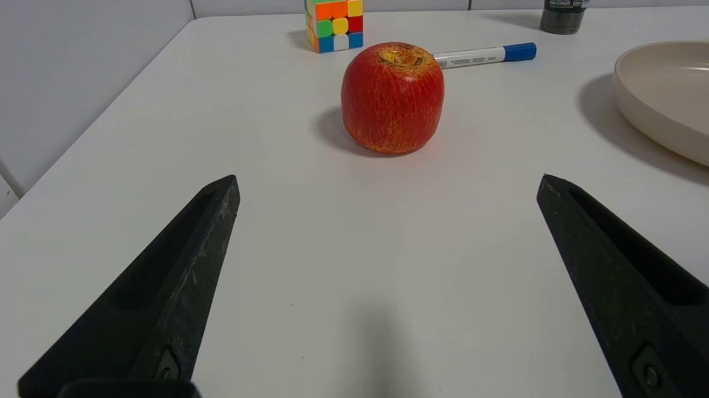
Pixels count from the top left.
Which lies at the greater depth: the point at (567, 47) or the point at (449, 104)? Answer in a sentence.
Of the point at (567, 47) and the point at (449, 104), the one sitting further away is the point at (567, 47).

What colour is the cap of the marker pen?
Blue.

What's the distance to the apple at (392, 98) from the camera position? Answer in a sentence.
The distance between the lens and the apple at (392, 98) is 0.291 meters.

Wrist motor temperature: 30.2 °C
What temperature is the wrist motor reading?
30.2 °C.

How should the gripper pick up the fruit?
Close the jaws gently around its sides so it doesn't get bruised.

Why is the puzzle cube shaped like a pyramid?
It isn't; it's a cube.

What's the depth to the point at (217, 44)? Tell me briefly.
The depth of the point at (217, 44) is 0.521 meters.

